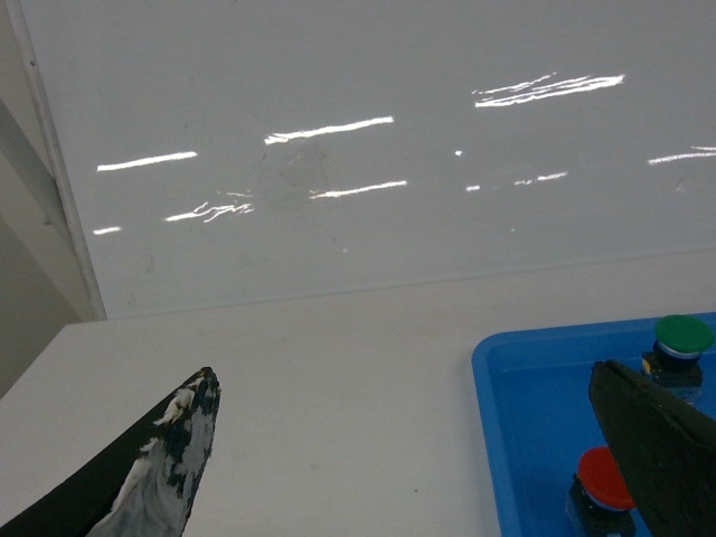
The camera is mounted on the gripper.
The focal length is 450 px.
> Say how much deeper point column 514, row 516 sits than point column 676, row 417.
225 mm
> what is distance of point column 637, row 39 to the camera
495 mm
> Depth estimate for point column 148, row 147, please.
596 mm
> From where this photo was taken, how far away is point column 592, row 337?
418 mm
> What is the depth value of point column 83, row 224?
633 mm
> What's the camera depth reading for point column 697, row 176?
524 mm
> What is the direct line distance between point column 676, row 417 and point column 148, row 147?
658 mm
